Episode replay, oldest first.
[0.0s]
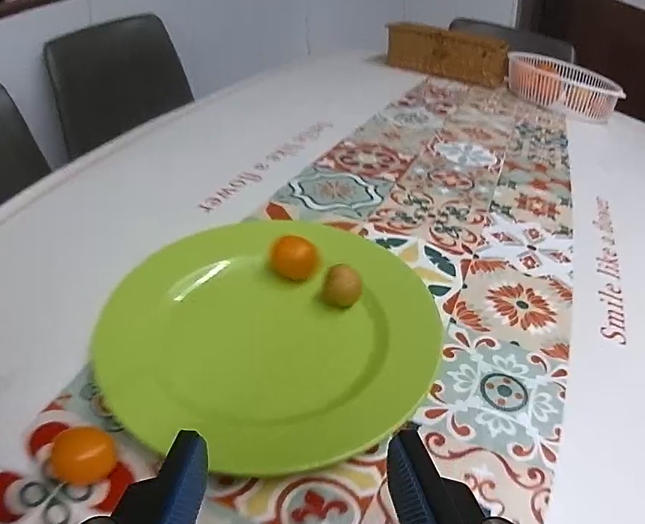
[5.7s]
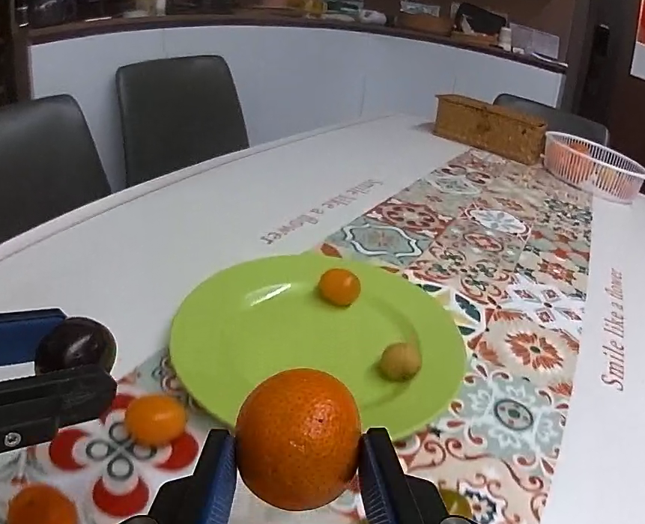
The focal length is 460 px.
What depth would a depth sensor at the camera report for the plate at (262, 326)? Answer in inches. 14.2 inches or so.
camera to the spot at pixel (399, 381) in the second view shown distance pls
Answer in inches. 12.5 inches.
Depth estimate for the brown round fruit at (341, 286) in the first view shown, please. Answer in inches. 12.1 inches or so.
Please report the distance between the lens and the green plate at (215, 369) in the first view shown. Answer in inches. Looks like 10.6 inches.
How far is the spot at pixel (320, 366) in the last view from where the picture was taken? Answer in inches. 12.9 inches or so.
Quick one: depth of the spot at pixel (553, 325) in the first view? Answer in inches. It's about 12.5 inches away.
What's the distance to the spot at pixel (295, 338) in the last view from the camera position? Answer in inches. The camera is 13.9 inches from the spot at pixel (295, 338) in the last view.
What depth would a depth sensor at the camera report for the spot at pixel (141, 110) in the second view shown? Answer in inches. 40.8 inches from the camera.
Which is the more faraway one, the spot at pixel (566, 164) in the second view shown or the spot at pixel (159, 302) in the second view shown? The farther one is the spot at pixel (566, 164) in the second view shown.
